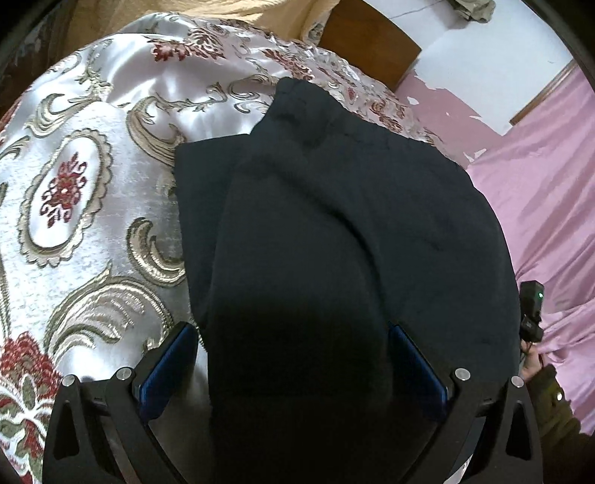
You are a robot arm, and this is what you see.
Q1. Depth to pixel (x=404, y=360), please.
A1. About 8.6 centimetres.

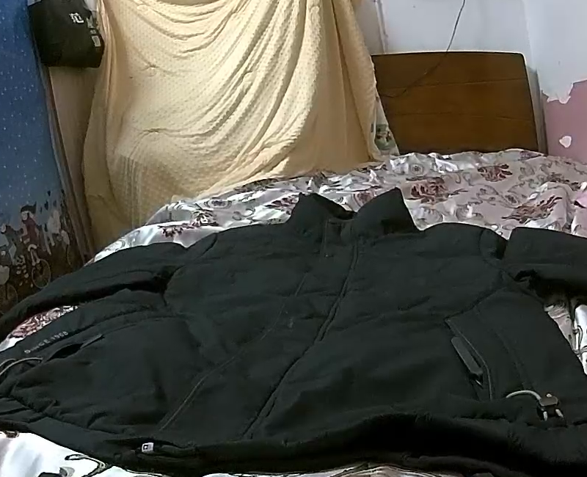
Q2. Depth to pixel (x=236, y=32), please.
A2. About 176.7 centimetres.

